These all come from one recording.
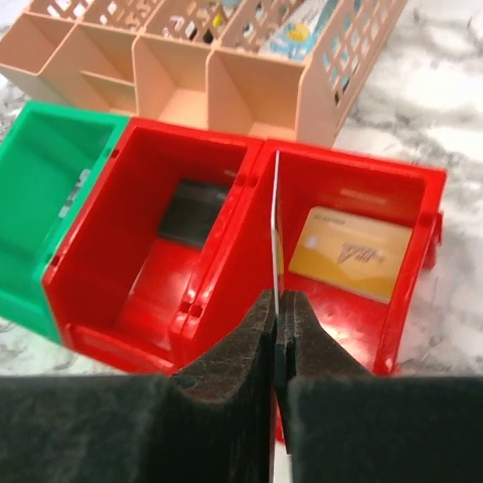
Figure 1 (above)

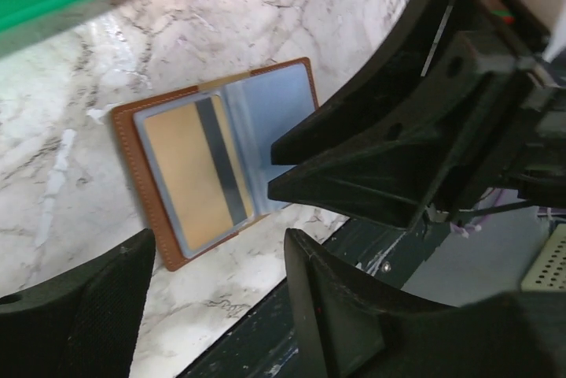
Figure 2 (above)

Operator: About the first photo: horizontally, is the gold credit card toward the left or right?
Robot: Right.
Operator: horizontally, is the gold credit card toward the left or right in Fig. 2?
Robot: Left.
